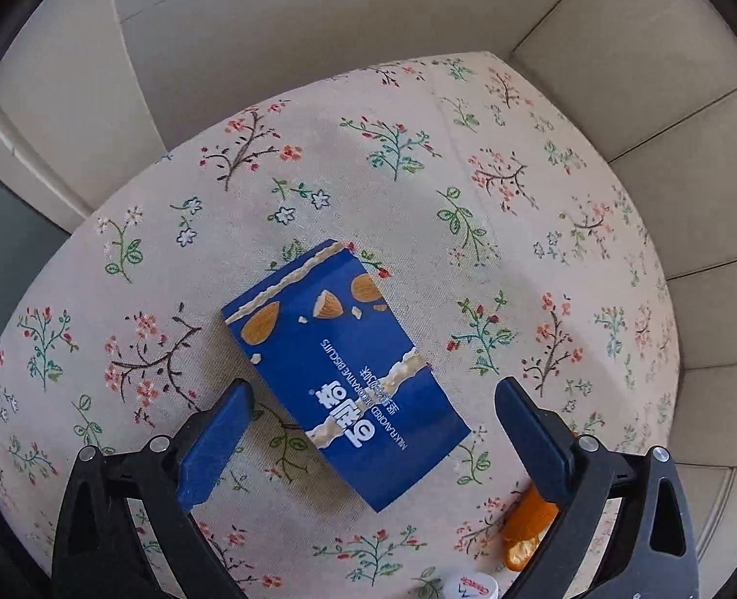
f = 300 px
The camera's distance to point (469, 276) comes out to 14.4 centimetres.
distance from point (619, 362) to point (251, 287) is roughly 25.6 centimetres
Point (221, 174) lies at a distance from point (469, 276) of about 13.2 centimetres.
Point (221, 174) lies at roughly 12.1 centimetres from the camera.
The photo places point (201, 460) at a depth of 6.8 centimetres.
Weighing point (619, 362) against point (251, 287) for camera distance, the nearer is point (251, 287).
